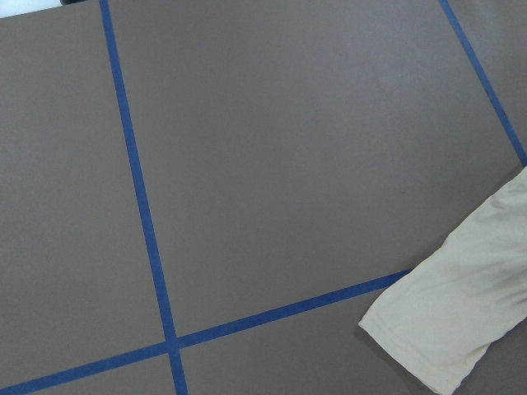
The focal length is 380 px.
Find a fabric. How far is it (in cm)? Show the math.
Position in the image: (438, 318)
Edges: (441, 246), (519, 321)
Apparent size = √((519 - 441)² + (321 - 246)²) = 108 px
Real size ≈ 9.8 cm
Depth = focal length × real size / apparent size = 380 × 9.8 / 108 = 34.5 cm
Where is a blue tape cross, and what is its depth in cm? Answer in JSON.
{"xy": [467, 43], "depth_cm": 45.2}
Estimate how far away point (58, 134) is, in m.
0.399
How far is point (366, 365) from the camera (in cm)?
34.5
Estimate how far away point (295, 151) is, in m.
0.403
